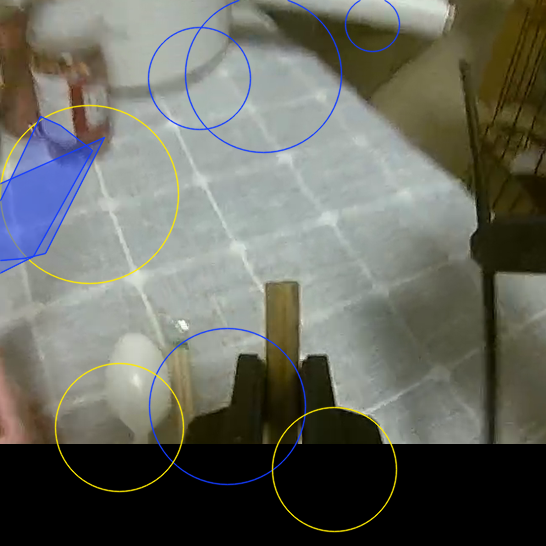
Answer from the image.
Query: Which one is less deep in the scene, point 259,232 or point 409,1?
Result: point 259,232
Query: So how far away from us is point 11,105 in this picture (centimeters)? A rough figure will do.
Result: 38cm
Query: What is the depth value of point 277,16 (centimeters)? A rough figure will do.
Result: 62cm
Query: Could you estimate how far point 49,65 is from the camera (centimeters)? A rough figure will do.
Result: 32cm
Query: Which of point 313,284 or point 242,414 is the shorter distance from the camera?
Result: point 242,414
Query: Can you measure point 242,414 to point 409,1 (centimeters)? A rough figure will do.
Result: 44cm
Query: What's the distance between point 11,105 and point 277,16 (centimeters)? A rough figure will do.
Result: 37cm
